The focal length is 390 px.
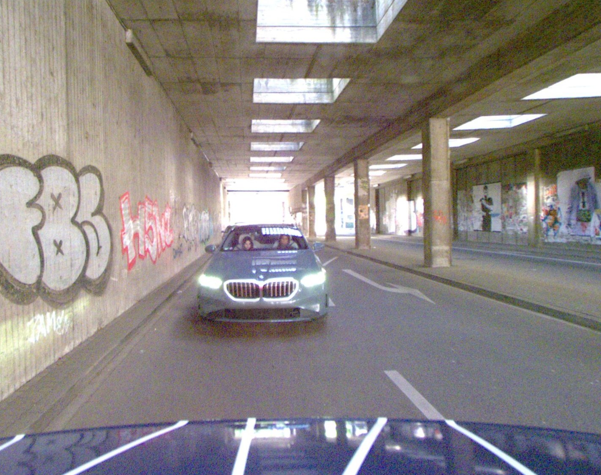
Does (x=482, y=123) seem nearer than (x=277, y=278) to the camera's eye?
No

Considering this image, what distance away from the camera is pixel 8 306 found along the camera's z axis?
10.2 feet

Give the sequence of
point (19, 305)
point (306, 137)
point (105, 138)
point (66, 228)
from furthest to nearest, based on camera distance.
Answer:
point (306, 137) > point (105, 138) > point (66, 228) > point (19, 305)

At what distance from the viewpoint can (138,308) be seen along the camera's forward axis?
22.9ft

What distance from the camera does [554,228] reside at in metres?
18.4

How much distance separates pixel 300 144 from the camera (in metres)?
16.6

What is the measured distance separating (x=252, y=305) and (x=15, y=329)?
8.47ft

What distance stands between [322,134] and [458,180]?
47.9 feet

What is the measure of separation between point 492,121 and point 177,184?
12188 millimetres

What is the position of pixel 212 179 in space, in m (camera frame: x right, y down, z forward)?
(-5.43, -3.46, 22.50)

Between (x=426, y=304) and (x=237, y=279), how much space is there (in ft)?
13.2

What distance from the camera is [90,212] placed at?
15.9 feet

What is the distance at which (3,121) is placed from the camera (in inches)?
119

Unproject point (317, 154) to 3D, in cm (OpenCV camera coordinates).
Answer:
(67, -411, 1915)

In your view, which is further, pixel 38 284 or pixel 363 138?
pixel 363 138

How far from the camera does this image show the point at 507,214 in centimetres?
2153

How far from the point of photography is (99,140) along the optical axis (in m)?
5.23

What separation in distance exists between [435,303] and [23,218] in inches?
272

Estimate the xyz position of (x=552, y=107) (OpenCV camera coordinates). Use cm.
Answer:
(746, -395, 1268)

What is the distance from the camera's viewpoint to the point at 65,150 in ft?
13.6

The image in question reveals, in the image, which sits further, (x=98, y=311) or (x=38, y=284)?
(x=98, y=311)

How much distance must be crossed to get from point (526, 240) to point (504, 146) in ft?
15.3

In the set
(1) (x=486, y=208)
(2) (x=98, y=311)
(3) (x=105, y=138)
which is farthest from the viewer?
(1) (x=486, y=208)
